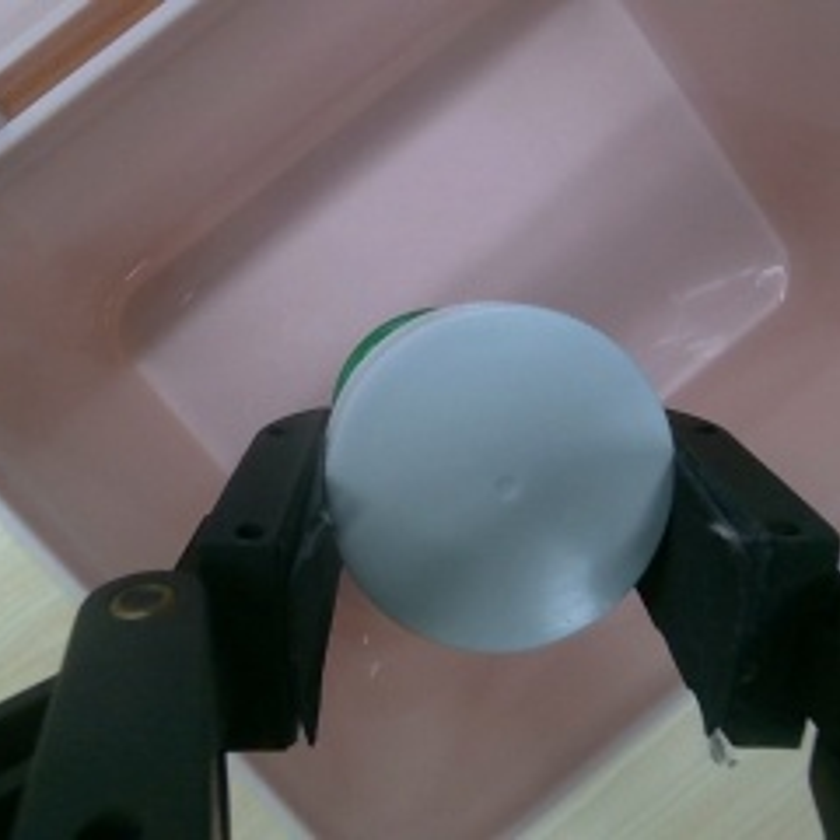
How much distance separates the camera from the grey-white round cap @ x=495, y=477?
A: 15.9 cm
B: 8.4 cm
B
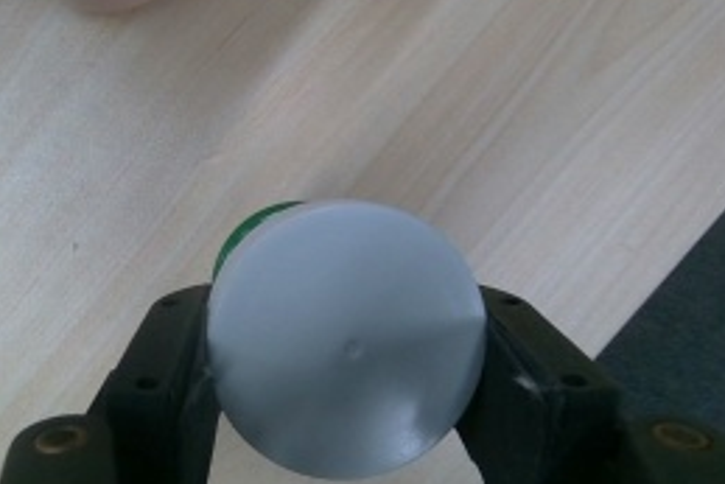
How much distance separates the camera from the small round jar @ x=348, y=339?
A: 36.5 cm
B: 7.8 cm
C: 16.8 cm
B
